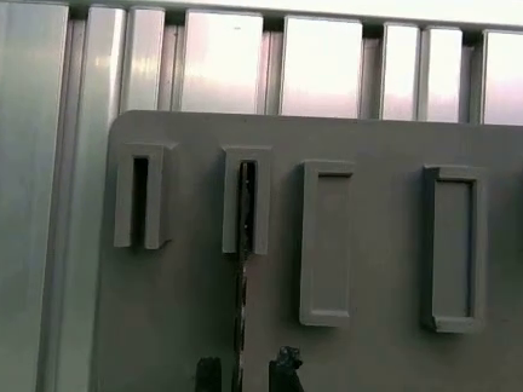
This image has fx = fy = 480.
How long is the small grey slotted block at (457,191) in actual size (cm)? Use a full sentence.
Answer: The actual length of the small grey slotted block at (457,191) is close to 5.9 centimetres.
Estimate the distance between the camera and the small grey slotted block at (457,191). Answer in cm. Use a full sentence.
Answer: Relative to the camera, the small grey slotted block at (457,191) sits at a depth of 17.2 centimetres.
